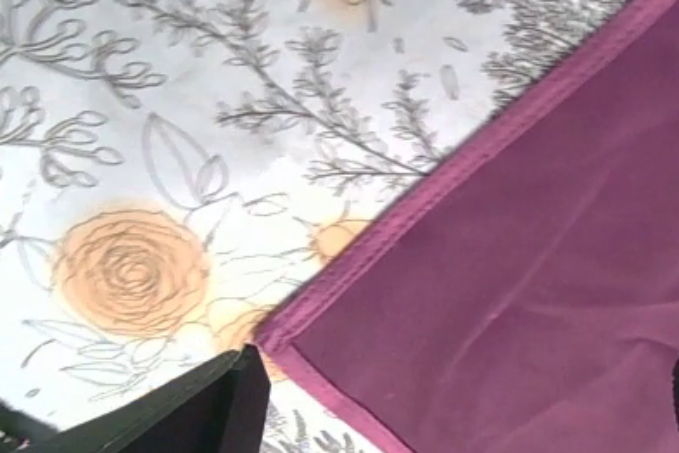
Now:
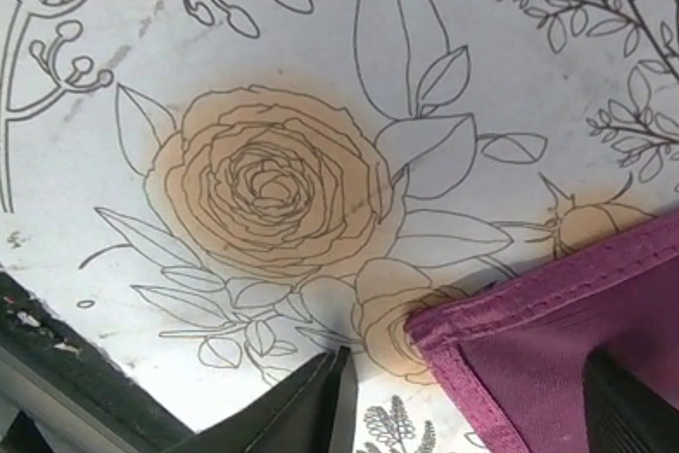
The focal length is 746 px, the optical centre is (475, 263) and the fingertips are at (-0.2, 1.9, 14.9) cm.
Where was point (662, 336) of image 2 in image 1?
[417, 295]
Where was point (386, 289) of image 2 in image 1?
[228, 320]
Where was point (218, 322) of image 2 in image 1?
[126, 378]
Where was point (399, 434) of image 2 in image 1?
[279, 426]
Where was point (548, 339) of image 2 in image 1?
[347, 321]
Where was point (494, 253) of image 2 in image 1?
[286, 274]
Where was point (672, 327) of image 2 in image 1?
[420, 287]
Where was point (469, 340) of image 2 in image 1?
[297, 335]
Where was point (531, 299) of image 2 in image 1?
[323, 293]
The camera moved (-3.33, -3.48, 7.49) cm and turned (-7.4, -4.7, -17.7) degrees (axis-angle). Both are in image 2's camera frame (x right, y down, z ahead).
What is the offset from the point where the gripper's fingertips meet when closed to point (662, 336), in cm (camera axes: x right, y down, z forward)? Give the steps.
Same point in image 1: (417, 295)
Lens distortion: small
With the camera's turn undone = (417, 295) rotated by (7.4, 4.7, 17.7) degrees = (485, 190)
Shift in x = 485 - 662 = -177 px
Pixels from centre = 485 - 475 = 10 px
Depth = (focal length · move right - pixels from centre · move ahead) / shift = (746 · (-3.33) - 10 · 7.49) / (-177) = (-2484.18 - 74.9) / (-177) = -2559.08 / (-177) = 14.5 cm
Right of the camera = (x - centre x) · depth / focal length = (662 - 475) · 14.5 / 746 = 3.6 cm
Down from the camera = (y - centre y) · depth / focal length = (336 - 263) · 14.5 / 746 = 1.4 cm
From the fingertips = (right, down, depth) - fingertips = (3.6, 1.4, 14.5) - (-0.2, 1.9, 14.9) = (3.8, -0.5, -0.4) cm
Is that point where the fingertips would close? maybe
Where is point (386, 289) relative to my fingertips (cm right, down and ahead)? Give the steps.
Same point in image 1: (228, 320)
Lens distortion: small
With the camera's turn undone = (228, 320) rotated by (7.4, 4.7, 17.7) degrees = (302, 158)
Shift in y = 158 - 289 = -131 px
Pixels from centre = 158 - 263 = -105 px
Depth = (focal length · move down - pixels from centre · move ahead) / shift = (746 · (-3.48) - (-105) · 7.49) / (-131) = (-2596.08 - (-786.45)) / (-131) = -1809.63 / (-131) = 13.8 cm
Right of the camera = (x - centre x) · depth / focal length = (386 - 475) · 13.8 / 746 = -1.6 cm
Down from the camera = (y - centre y) · depth / focal length = (289 - 263) · 13.8 / 746 = 0.5 cm
From the fingertips = (right, down, depth) - fingertips = (-1.6, 0.5, 13.8) - (-0.2, 1.9, 14.9) = (-1.4, -1.4, -1.1) cm
Is that point where the fingertips would close? maybe
